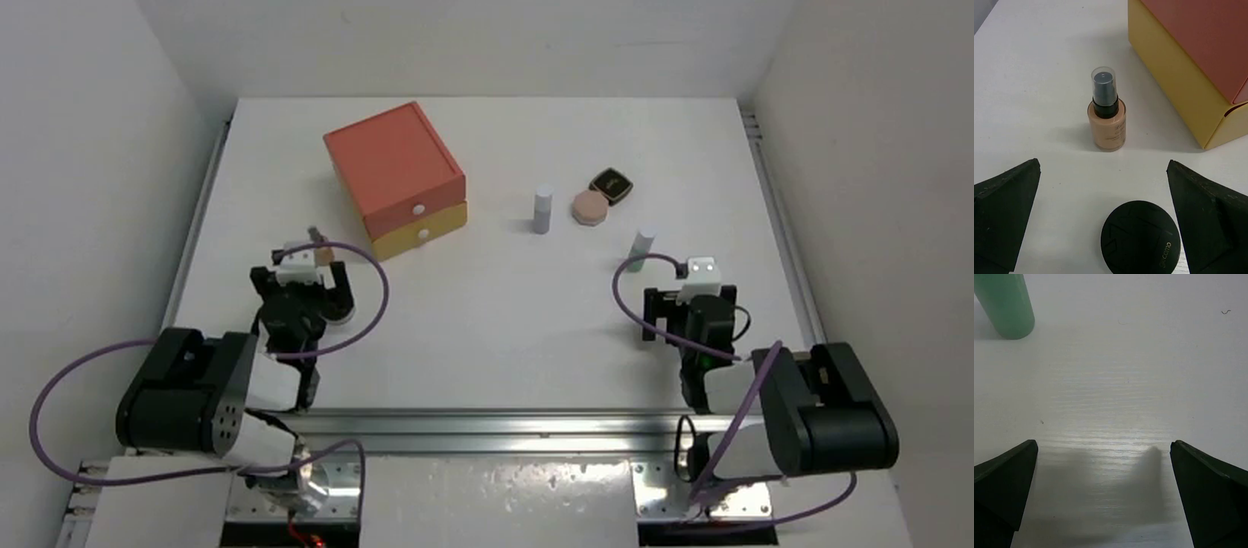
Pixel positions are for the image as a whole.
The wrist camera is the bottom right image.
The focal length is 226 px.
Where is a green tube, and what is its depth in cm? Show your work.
Pixel: (1003, 303)
Endpoints: (985, 310), (1026, 286)
Size in pixels = √((1026 - 985)² + (310 - 286)²) = 48 px
Physical size ≈ 3.1 cm
Distance = focal length · physical size / size in pixels = 226 · 3.1 / 48 = 14.6 cm
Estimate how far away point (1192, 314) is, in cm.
19.1
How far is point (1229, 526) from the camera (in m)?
0.081
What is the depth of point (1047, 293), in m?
0.175
